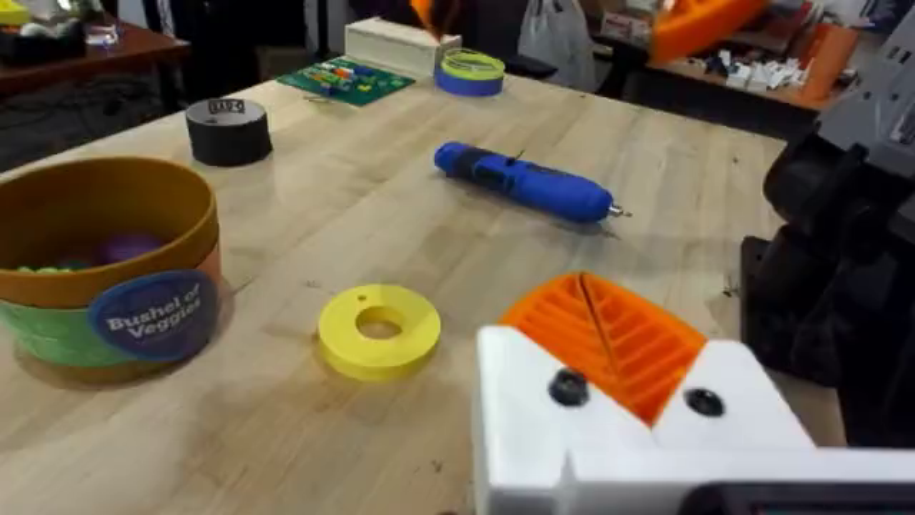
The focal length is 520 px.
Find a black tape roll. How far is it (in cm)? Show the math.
Pixel: (229, 129)
Edges: (189, 137), (268, 125)
Size in the image = √((268 − 189)² + (137 − 125)²) = 80 px
Actual size ≈ 8.5 cm
Distance = focal length × actual size ÷ size in the image = 520 × 8.5 ÷ 80 = 55.2 cm
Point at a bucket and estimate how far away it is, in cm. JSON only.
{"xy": [106, 272], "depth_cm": 27.8}
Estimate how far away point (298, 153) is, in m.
0.636
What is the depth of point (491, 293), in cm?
45.1
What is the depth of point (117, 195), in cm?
38.5
